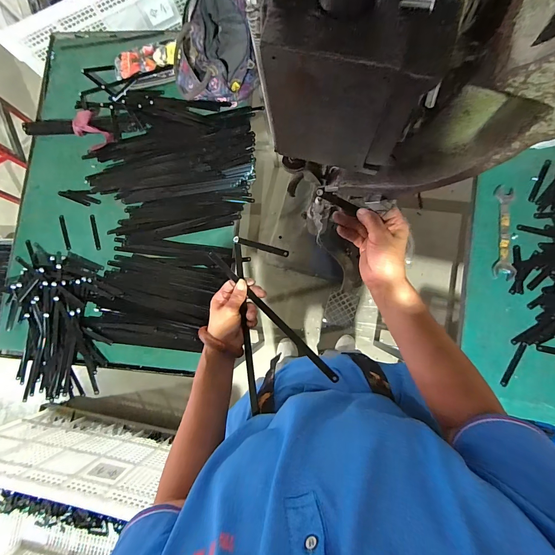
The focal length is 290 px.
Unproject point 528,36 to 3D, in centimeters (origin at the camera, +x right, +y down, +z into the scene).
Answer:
(11.3, -10.9, 13.3)

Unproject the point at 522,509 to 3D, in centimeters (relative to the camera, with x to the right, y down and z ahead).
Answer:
(17.6, 16.7, 21.2)

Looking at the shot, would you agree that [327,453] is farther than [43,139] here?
No

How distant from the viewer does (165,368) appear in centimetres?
72.6

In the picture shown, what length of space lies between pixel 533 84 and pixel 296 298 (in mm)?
1414

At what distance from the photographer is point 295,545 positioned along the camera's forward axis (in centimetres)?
22.5

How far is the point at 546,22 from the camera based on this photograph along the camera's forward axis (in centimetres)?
13.3

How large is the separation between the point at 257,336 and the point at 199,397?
1.078 meters

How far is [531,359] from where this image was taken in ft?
1.964

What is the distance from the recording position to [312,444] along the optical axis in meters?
0.302

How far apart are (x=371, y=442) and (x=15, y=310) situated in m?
0.950

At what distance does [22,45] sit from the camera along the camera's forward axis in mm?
1168

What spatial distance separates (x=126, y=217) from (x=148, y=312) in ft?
0.896

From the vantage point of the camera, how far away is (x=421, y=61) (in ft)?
0.511

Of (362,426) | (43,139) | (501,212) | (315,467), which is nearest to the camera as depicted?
(315,467)

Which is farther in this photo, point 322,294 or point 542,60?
point 322,294

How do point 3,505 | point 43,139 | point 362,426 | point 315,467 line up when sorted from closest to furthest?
point 315,467 → point 362,426 → point 43,139 → point 3,505

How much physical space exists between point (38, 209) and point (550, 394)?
1.337 meters

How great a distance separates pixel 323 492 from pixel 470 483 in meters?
0.117

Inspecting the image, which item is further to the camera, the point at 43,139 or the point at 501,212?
the point at 43,139

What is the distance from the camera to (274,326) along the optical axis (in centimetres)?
151.7

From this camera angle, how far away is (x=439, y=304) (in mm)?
1436

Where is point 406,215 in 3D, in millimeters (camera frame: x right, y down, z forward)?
(690, -331, 1584)
